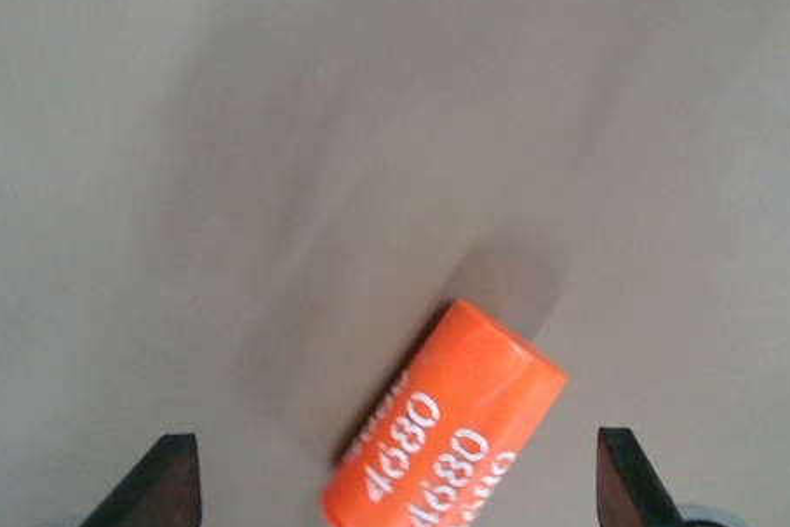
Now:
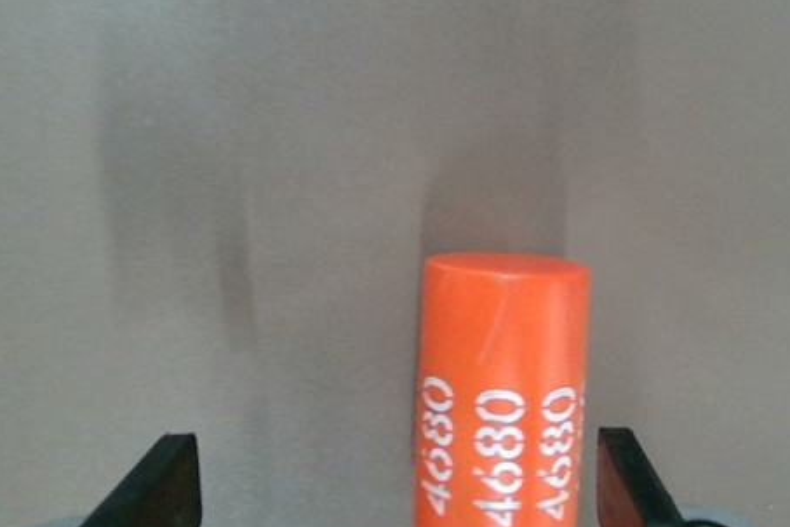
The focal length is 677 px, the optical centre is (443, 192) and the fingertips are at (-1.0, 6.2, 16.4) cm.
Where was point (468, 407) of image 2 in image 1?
[446, 434]
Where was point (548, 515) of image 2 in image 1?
out of view
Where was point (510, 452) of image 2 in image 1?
[456, 481]
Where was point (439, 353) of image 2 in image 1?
[441, 381]
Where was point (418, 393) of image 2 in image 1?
[399, 400]
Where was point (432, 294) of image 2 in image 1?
[457, 335]
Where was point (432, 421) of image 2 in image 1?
[406, 428]
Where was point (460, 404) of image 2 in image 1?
[440, 428]
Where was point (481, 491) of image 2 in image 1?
[417, 498]
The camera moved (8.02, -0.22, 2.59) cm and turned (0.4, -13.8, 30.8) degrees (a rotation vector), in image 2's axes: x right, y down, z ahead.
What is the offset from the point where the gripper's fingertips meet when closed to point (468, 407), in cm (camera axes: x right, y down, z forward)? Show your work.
Match in image 1: (446, 434)
Lens distortion: small
With the camera's turn undone = (446, 434) rotated by (-0.4, 13.8, -30.8) degrees = (739, 370)
Disparity in x = 739 − 468 = 271 px
Pixels from centre = 739 − 443 = 296 px
Depth = (focal length × move right − pixels from centre × move ahead) / disparity = (677 × 8.02 − 296 × 2.59) / 271 = (5429.54 − 766.64) / 271 = 4662.9 / 271 = 17.2 cm
Right of the camera = (x − centre x) × depth / focal length = (468 − 443) × 17.2 / 677 = 0.6 cm
Down from the camera = (y − centre y) × depth / focal length = (407 − 192) × 17.2 / 677 = 5.5 cm
Offset = (right, down, depth) − fingertips = (0.6, 5.5, 17.2) − (-1.0, 6.2, 16.4) = (1.6, -0.7, 0.8) cm
Would the fingertips close on that exact spot? maybe
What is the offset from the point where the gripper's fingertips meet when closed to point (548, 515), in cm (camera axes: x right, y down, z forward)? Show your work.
Match in image 1: out of view, so can't triangulate
Estimated depth ≈ 17.5 cm
Right of the camera = (x − centre x) × depth / focal length = (548 − 443) × 17.5 / 677 = 2.7 cm
Down from the camera = (y − centre y) × depth / focal length = (515 − 192) × 17.5 / 677 = 8.3 cm
Offset = (right, down, depth) − fingertips = (2.7, 8.3, 17.5) − (-1.0, 6.2, 16.4) = (3.7, 2.1, 1.1) cm
Would the fingertips close on that exact spot? no
